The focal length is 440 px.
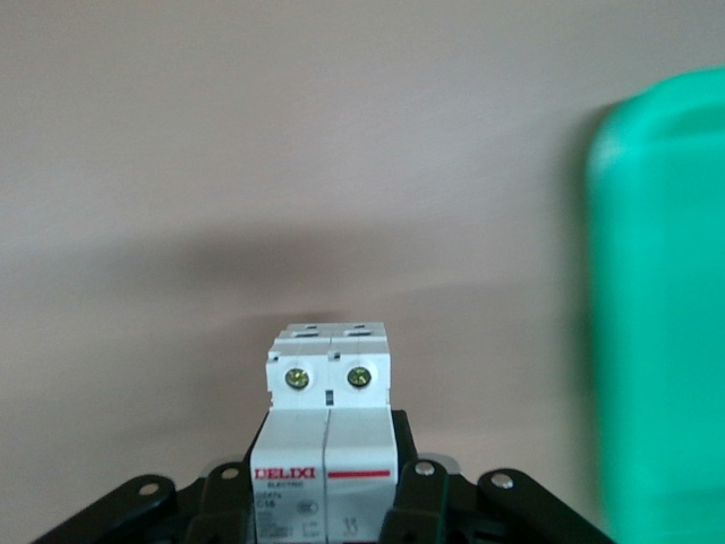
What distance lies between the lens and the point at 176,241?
0.692ft

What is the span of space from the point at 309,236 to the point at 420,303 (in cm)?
6.4

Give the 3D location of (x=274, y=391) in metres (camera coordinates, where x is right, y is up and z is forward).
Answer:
(-0.027, -0.035, 0.129)

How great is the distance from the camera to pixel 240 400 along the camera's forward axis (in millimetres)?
224

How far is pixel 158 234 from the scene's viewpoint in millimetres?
210

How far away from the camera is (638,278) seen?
19.5 cm

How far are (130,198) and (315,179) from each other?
0.09m

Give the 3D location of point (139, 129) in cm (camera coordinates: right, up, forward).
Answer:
(-10.5, 6.7, 20.3)

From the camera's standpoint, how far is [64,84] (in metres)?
0.20

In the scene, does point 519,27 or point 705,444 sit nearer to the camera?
point 519,27

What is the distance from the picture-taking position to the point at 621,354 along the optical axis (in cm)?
20.5

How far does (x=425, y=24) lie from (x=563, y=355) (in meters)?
0.18

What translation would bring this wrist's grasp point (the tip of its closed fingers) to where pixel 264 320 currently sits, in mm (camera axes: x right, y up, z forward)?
(-39, 37, 55)

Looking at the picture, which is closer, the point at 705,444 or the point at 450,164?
the point at 450,164

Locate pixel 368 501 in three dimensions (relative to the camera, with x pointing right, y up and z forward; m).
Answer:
(0.001, -0.058, 0.111)

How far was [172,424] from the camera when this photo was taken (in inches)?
8.85

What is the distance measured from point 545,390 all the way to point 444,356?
0.06 meters

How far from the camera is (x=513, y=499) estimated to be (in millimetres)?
101

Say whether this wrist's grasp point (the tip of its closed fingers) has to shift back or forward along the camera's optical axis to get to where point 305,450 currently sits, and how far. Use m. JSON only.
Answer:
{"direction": "back", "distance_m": 0.051}

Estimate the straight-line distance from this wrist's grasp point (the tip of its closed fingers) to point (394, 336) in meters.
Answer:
0.07

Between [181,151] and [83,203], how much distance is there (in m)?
0.05

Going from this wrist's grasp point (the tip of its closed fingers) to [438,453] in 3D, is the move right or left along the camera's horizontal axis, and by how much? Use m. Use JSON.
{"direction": "right", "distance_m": 0.050}

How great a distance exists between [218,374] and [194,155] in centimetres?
10.8

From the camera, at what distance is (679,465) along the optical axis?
0.24 m

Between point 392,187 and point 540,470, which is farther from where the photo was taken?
point 540,470
